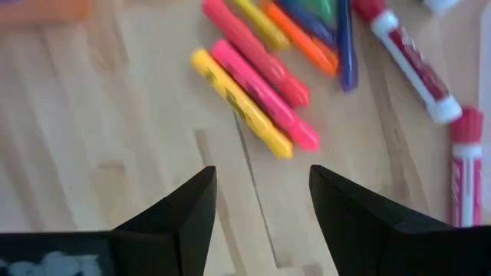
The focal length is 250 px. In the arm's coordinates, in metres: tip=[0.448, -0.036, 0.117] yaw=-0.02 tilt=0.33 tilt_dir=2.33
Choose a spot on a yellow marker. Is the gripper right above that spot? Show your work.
Yellow marker: pixel (205, 64)
Spot straight below the gripper: (285, 142)
Gap right in the picture ≈ -0.069 m
Gap up in the picture ≈ 0.066 m
Picture right, in the arm's axes = (cos(yaw), sin(yaw)) = (cos(-0.02), sin(-0.02)) = (1.000, -0.020)
Picture up, in the arm's axes = (-sin(yaw), cos(yaw)) = (0.020, 1.000)
Move = gap right × picture right + gap up × picture up = -0.069 × (1.000, -0.020) + 0.066 × (0.020, 1.000) = (-0.068, 0.067) m
New position = tip + move = (0.448, -0.036) + (-0.068, 0.067) = (0.380, 0.031) m
Distance to move = √((-0.068)² + 0.067²) = 0.095 m
Lined up (within 0.02 m)? 0.095 ≥ 0.02, so no
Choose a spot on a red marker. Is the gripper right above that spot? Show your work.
Red marker: pixel (443, 108)
Spot straight below the gripper: (285, 142)
Gap right in the picture ≈ 0.116 m
Gap up in the picture ≈ 0.029 m
Picture right, in the arm's axes = (cos(yaw), sin(yaw)) = (cos(-0.02), sin(-0.02)) = (1.000, -0.020)
Picture up, in the arm's axes = (-sin(yaw), cos(yaw)) = (0.020, 1.000)
Move = gap right × picture right + gap up × picture up = 0.116 × (1.000, -0.020) + 0.029 × (0.020, 1.000) = (0.117, 0.027) m
New position = tip + move = (0.448, -0.036) + (0.117, 0.027) = (0.565, -0.009) m
Distance to move = √(0.117² + 0.027²) = 0.120 m
Lined up (within 0.02 m)? 0.120 ≥ 0.02, so no
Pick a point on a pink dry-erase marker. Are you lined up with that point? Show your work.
Pink dry-erase marker: pixel (302, 133)
Spot straight below the gripper: (285, 142)
Gap right in the picture ≈ 0.014 m
Gap up in the picture ≈ 0.007 m
Picture right, in the arm's axes = (cos(yaw), sin(yaw)) = (cos(-0.02), sin(-0.02)) = (1.000, -0.020)
Picture up, in the arm's axes = (-sin(yaw), cos(yaw)) = (0.020, 1.000)
Move = gap right × picture right + gap up × picture up = 0.014 × (1.000, -0.020) + 0.007 × (0.020, 1.000) = (0.014, 0.007) m
New position = tip + move = (0.448, -0.036) + (0.014, 0.007) = (0.462, -0.029) m
Distance to move = √(0.014² + 0.007²) = 0.016 m
Lined up (within 0.02 m)? 0.016 < 0.02, so yes
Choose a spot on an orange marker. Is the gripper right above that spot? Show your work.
Orange marker: pixel (321, 54)
Spot straight below the gripper: (285, 142)
Gap right in the picture ≈ 0.027 m
Gap up in the picture ≈ 0.072 m
Picture right, in the arm's axes = (cos(yaw), sin(yaw)) = (cos(-0.02), sin(-0.02)) = (1.000, -0.020)
Picture up, in the arm's axes = (-sin(yaw), cos(yaw)) = (0.020, 1.000)
Move = gap right × picture right + gap up × picture up = 0.027 × (1.000, -0.020) + 0.072 × (0.020, 1.000) = (0.028, 0.071) m
New position = tip + move = (0.448, -0.036) + (0.028, 0.071) = (0.476, 0.035) m
Distance to move = √(0.028² + 0.071²) = 0.076 m
Lined up (within 0.02 m)? 0.076 ≥ 0.02, so no
